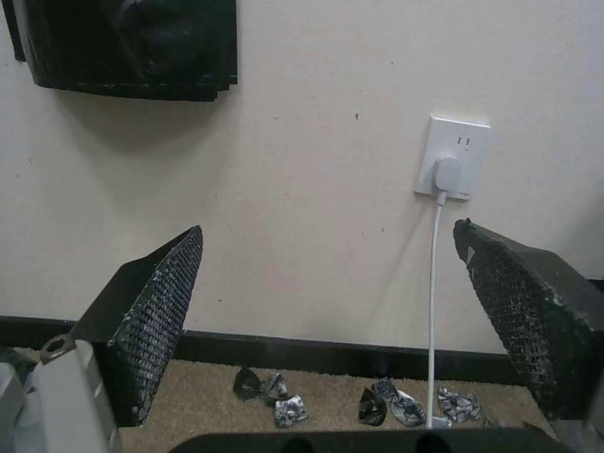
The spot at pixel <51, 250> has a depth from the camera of 54 centimeters.
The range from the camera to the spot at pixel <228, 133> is 47 centimeters.
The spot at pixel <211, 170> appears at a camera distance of 49 centimeters.
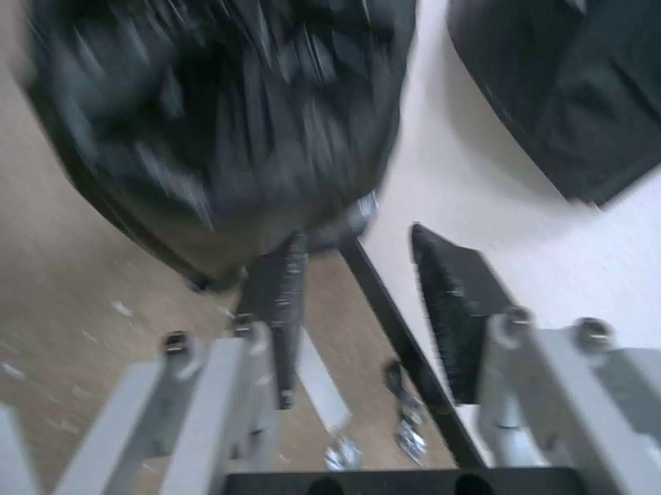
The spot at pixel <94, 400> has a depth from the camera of 42 centimeters.
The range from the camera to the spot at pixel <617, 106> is 25 centimeters.
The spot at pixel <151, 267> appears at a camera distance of 53 centimeters.
